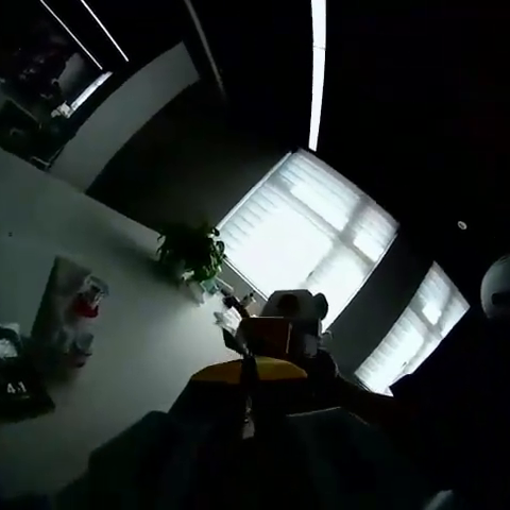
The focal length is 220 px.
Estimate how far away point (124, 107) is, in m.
2.060
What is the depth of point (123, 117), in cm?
215.6
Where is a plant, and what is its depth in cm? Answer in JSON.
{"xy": [193, 249], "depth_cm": 106.6}
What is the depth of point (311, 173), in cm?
267.9
